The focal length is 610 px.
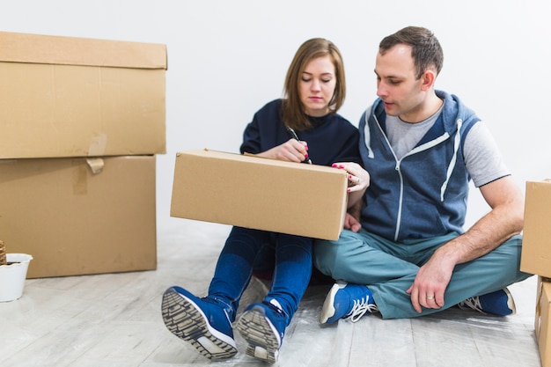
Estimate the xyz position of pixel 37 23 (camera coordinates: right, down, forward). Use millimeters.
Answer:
(-840, -565, 2146)

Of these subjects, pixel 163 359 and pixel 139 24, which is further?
pixel 139 24

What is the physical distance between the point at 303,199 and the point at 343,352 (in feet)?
1.04

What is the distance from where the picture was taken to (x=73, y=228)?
1.66m

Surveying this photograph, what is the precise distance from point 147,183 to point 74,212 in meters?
0.21

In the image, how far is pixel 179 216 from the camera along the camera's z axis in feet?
4.29

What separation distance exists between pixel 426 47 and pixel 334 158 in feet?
1.22

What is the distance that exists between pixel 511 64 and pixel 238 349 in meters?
1.43

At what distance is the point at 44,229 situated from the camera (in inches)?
64.5

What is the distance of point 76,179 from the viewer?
1.64 m

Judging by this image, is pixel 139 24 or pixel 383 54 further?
pixel 139 24

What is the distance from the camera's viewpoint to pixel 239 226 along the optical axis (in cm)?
136

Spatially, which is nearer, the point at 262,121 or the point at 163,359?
the point at 163,359

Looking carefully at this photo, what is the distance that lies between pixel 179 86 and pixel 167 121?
136 millimetres

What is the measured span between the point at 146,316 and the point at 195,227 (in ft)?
3.09

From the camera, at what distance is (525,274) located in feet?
4.42

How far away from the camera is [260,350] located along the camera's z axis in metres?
1.11

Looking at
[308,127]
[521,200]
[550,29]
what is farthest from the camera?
[550,29]

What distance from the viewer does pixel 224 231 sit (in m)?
2.31

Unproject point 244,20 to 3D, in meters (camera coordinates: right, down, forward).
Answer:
(-0.11, -0.58, 2.17)

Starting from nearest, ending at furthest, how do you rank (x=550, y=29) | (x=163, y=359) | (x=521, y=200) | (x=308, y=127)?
(x=163, y=359)
(x=521, y=200)
(x=308, y=127)
(x=550, y=29)

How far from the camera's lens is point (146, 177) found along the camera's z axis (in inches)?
66.9

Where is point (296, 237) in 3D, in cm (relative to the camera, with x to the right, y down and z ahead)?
(5, 13, 144)
